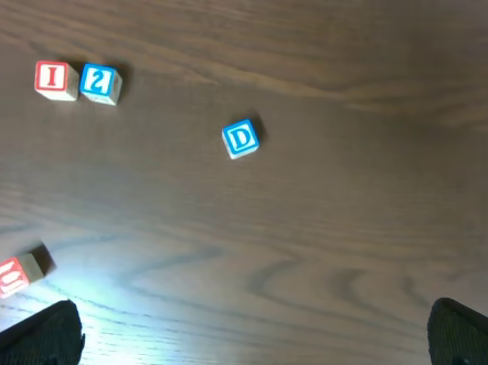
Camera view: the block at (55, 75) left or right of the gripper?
left
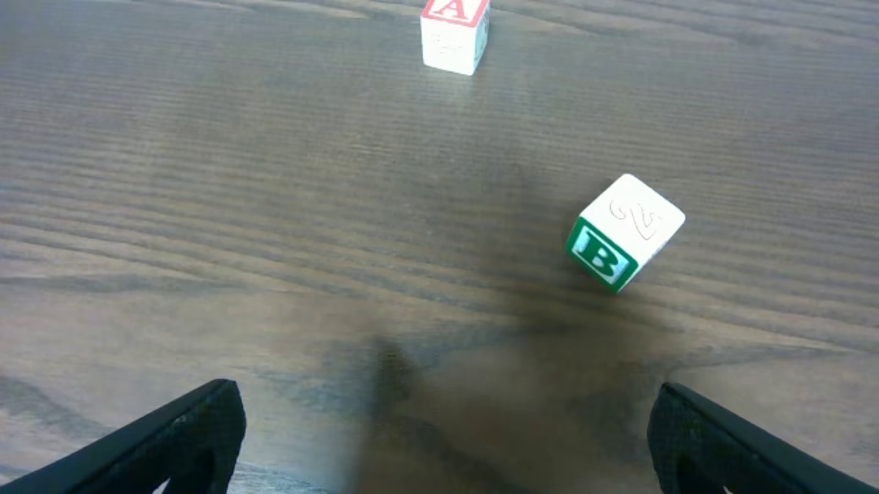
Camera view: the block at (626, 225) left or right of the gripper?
right
